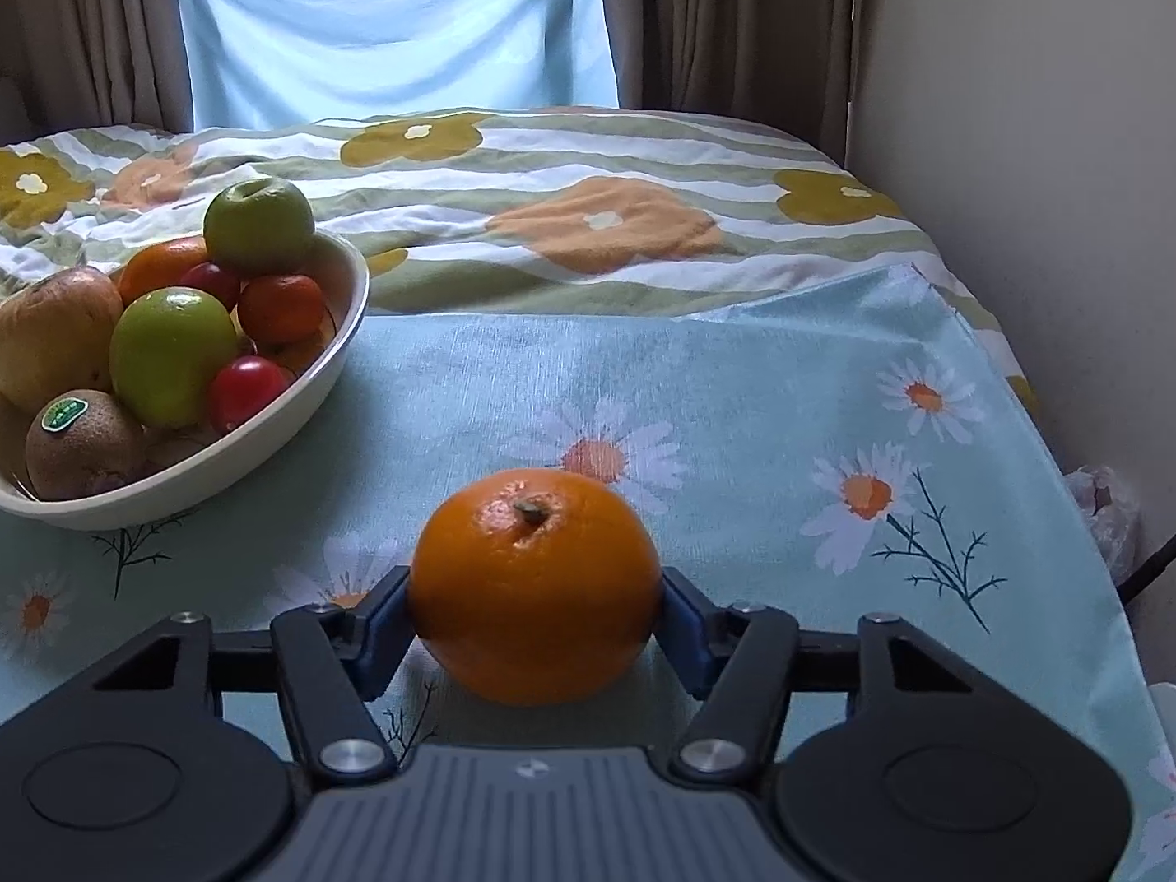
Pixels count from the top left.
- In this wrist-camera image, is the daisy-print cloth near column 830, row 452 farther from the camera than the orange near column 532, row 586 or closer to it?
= farther
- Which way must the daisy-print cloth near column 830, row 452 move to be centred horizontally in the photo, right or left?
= left
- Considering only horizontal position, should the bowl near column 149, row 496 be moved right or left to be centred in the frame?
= right
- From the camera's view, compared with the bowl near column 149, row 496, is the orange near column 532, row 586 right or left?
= right
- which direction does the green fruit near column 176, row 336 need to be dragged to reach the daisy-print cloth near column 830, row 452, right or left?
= right
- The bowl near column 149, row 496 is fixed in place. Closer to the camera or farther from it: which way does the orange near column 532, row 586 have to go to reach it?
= farther
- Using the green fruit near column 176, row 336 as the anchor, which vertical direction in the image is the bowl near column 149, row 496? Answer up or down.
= down
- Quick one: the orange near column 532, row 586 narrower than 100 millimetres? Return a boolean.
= true
